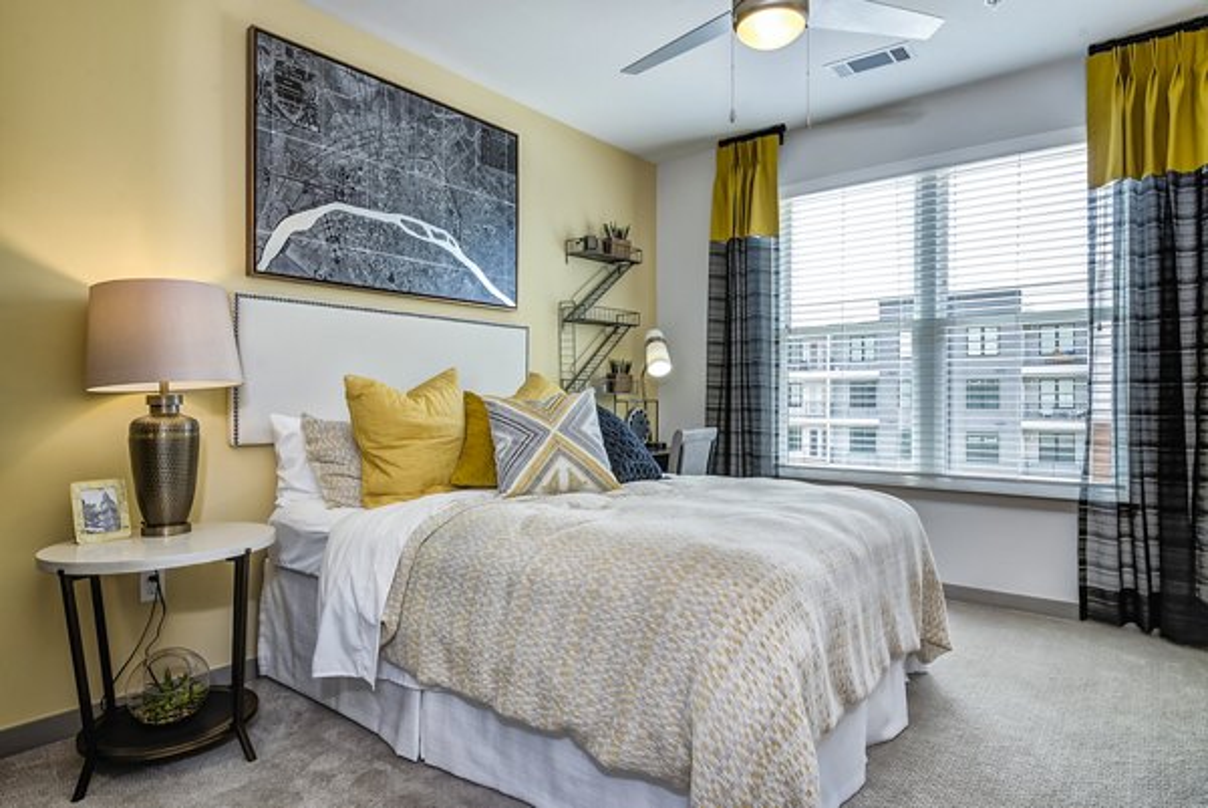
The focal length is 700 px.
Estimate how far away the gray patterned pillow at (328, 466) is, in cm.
268.2
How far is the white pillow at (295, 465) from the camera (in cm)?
270.9
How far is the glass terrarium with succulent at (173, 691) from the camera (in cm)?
214.5
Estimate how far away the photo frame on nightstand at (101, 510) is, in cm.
220.3
